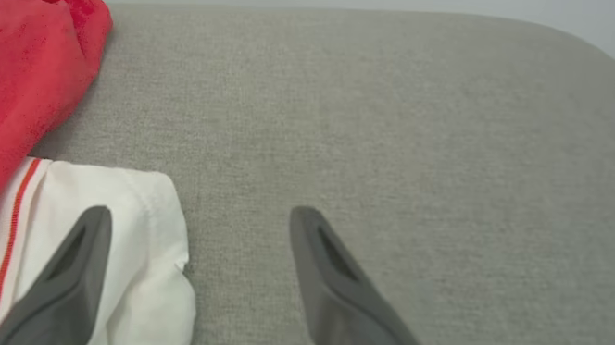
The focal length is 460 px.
What's the camera depth reading for pixel [59, 194]? Report lengths in mm. Format: JSON
Answer:
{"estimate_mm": 162}
Tell me if pixel [458, 302] is beyond 400 millimetres from the camera. Format: JSON
Answer:
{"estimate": false}
Camera distance of pixel [401, 277]? Report lengths in mm. Format: JSON
Answer:
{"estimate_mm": 196}
Relative to the camera, is pixel [147, 18] nearer than pixel [479, 296]? Format: JSON
Answer:
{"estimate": false}
